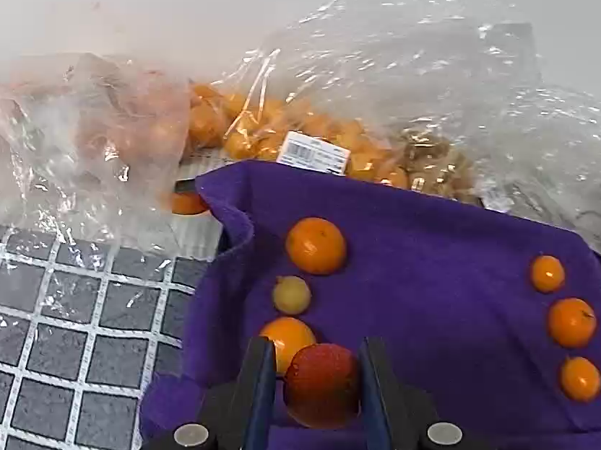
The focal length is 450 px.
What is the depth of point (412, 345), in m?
0.30
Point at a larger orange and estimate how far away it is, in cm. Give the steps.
Pixel: (316, 246)
Endpoints: (285, 246), (346, 246)
Span in pixels = 346 − 285 = 61 px
True span ≈ 4.2 cm
Distance from the camera = focal length × true span ÷ span in pixels = 450 × 4.2 ÷ 61 = 31.0 cm
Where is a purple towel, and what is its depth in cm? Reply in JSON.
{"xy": [436, 275], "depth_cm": 34.6}
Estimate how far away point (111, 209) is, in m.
0.30
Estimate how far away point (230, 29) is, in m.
0.40
